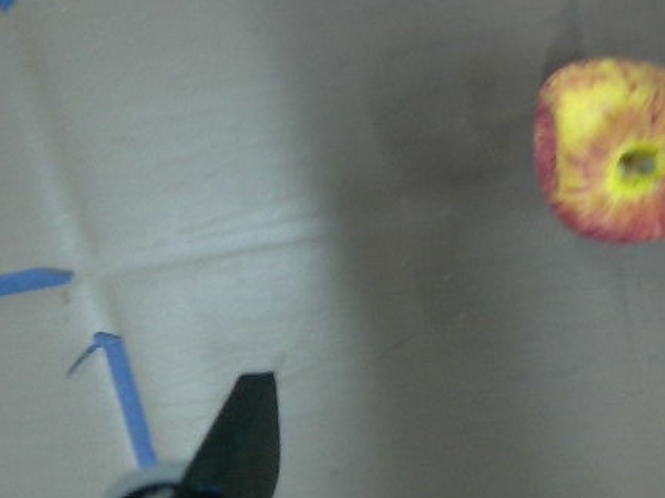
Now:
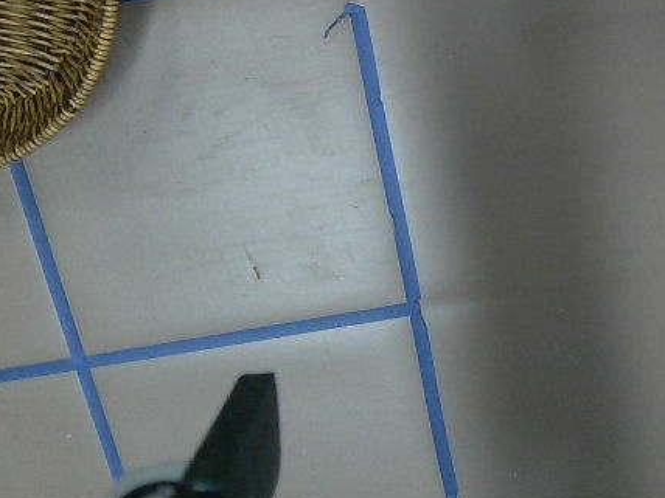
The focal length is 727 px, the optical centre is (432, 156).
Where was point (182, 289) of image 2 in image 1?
out of view
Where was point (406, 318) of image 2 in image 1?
out of view
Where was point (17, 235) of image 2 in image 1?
out of view
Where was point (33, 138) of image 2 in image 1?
out of view
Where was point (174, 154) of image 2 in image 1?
out of view
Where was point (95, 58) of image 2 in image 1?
out of view
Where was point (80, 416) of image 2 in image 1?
out of view
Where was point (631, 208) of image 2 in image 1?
out of view
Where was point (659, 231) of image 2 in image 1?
out of view
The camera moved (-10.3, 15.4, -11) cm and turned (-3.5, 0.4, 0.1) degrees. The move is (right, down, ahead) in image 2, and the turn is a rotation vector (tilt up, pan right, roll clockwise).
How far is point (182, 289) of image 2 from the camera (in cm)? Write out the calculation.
Same point in image 1: out of view, so can't triangulate
Estimated depth ≈ 49.9 cm
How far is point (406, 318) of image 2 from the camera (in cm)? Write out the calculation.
Same point in image 1: out of view, so can't triangulate
Estimated depth ≈ 50.6 cm
